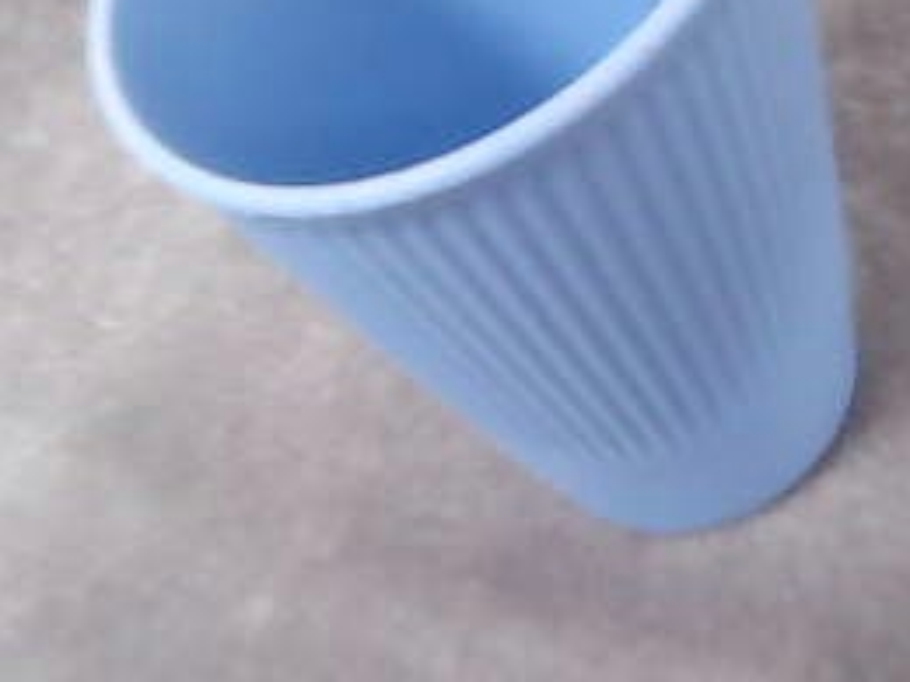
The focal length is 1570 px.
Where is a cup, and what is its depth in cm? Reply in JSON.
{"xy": [453, 8], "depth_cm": 23.0}
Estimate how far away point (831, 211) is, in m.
0.208
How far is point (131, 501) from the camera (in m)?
0.295
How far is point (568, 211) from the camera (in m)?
0.168
